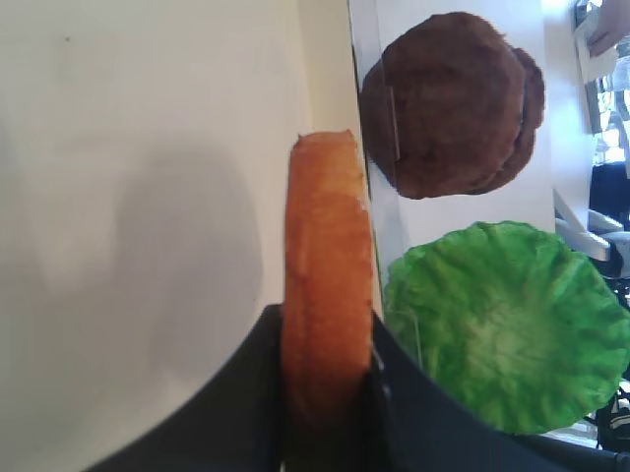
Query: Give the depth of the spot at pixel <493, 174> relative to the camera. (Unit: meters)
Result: around 0.225 meters
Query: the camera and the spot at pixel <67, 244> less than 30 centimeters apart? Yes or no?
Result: yes
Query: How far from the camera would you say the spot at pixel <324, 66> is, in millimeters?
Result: around 233 millimeters
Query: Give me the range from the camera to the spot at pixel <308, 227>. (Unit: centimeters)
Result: around 8.1 centimeters
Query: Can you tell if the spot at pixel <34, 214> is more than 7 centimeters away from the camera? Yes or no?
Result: yes
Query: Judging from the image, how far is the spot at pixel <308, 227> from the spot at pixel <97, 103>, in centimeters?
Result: around 11.3 centimeters
